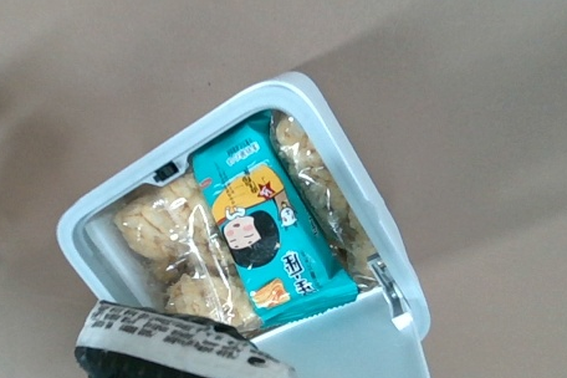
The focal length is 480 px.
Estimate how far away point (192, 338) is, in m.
0.11
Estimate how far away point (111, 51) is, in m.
0.34
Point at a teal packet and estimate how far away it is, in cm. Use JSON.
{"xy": [294, 279], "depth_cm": 25.2}
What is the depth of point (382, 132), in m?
0.32
